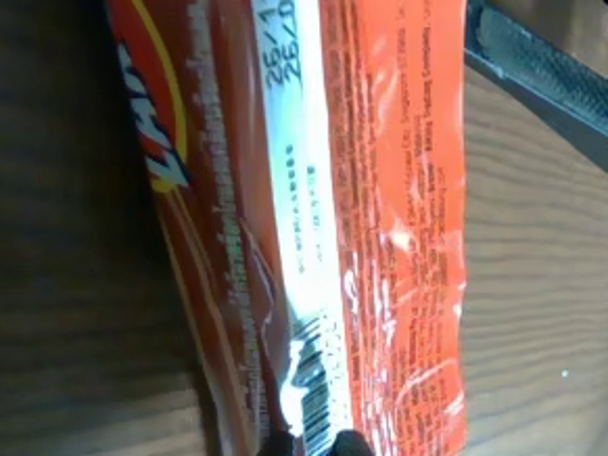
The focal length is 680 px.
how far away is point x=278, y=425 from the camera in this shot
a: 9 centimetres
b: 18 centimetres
a
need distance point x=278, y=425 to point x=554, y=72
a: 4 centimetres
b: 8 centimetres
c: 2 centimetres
b
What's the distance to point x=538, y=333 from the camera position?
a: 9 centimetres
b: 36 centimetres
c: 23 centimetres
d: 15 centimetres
c
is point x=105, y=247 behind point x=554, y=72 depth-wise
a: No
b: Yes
a
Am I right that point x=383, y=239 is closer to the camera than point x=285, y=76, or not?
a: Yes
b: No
b
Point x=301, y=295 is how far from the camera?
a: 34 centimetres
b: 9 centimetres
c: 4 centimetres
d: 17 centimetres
b
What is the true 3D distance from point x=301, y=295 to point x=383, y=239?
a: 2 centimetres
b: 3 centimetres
a
